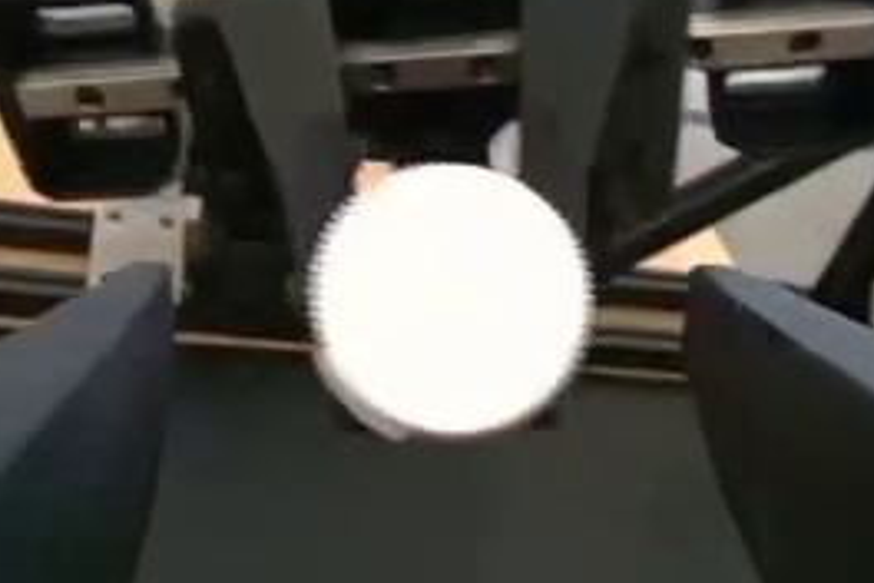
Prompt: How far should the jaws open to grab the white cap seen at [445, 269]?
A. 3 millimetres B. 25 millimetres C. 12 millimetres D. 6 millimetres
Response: B

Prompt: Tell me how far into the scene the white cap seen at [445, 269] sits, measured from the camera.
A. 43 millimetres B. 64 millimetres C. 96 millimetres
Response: C

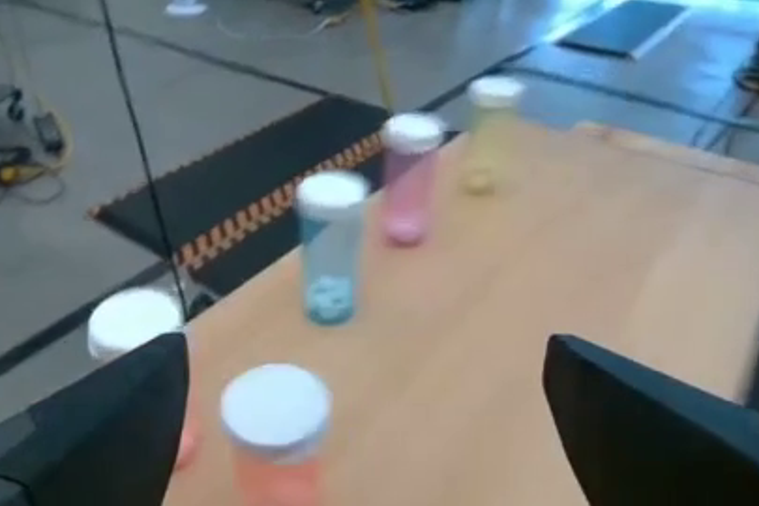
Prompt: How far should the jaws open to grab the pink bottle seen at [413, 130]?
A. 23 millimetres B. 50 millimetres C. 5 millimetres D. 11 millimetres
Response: A

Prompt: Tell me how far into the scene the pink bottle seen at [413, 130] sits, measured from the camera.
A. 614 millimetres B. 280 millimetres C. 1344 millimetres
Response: B

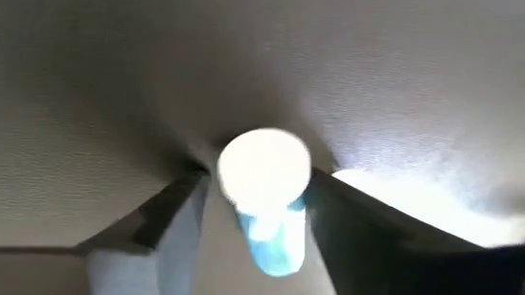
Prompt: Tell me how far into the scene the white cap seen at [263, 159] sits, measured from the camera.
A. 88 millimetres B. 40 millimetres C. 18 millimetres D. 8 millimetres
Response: A

